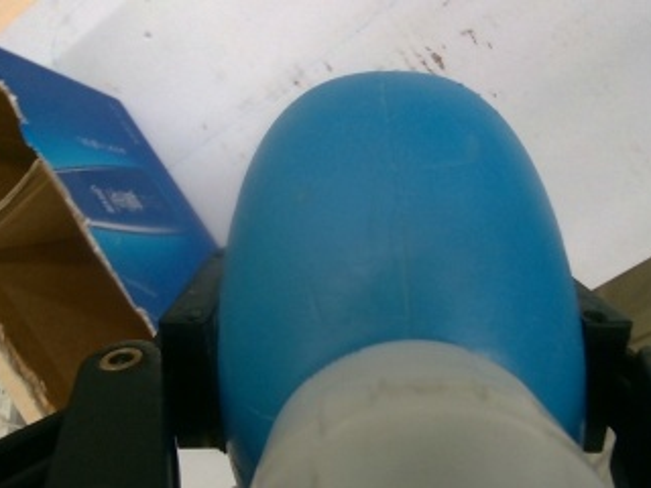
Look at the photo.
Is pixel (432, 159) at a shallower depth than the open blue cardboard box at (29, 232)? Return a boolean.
True

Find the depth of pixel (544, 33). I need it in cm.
Its depth is about 36.6 cm.

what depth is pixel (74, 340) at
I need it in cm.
About 32.7 cm from the camera.

